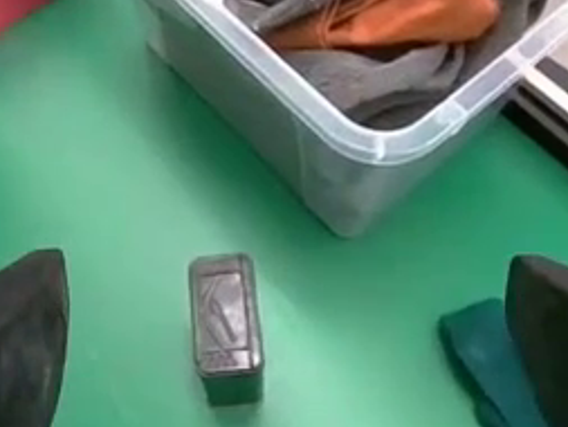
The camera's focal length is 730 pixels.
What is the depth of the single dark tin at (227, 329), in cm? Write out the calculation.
Physical size ≈ 3.1 cm
Edge pixels: (192, 334), (259, 326)
Apparent size = sqrt((259 - 192)^2 + (334 - 326)^2) = 67 px
Depth = focal length * physical size / apparent size = 730 * 3.1 / 67 = 33.8 cm
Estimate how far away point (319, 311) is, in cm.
42.3
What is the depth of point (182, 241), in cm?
44.8
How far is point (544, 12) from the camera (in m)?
0.393
